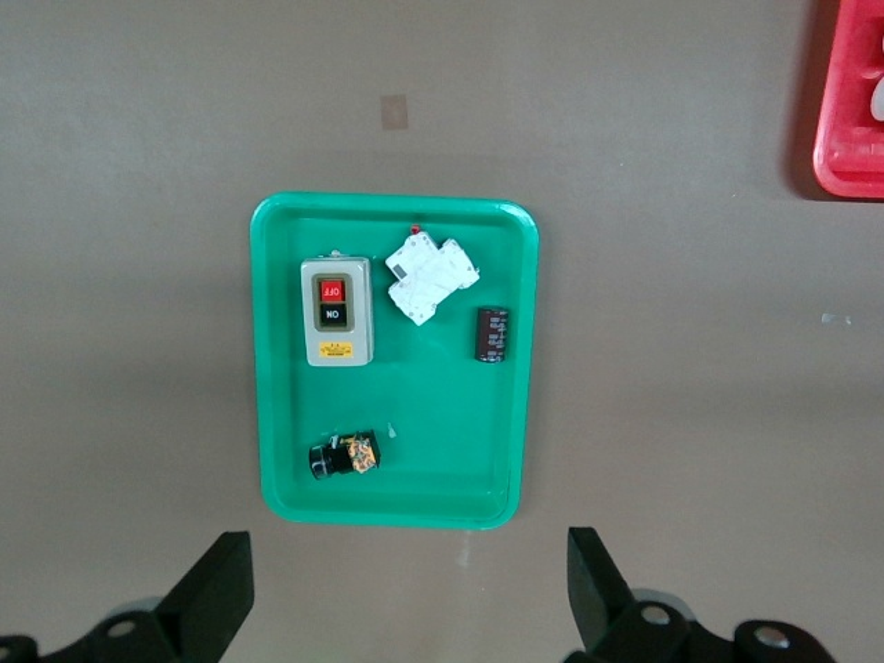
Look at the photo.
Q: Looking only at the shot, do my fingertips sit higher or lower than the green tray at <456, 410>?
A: lower
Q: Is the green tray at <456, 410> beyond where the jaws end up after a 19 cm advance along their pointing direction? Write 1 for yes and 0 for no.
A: 1
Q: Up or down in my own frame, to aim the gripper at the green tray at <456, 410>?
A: down
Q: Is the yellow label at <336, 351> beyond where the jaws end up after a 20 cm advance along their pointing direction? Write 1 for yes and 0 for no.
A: 1
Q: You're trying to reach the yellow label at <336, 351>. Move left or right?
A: left
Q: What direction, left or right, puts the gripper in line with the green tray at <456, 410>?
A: right
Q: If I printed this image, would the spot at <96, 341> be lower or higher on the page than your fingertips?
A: higher
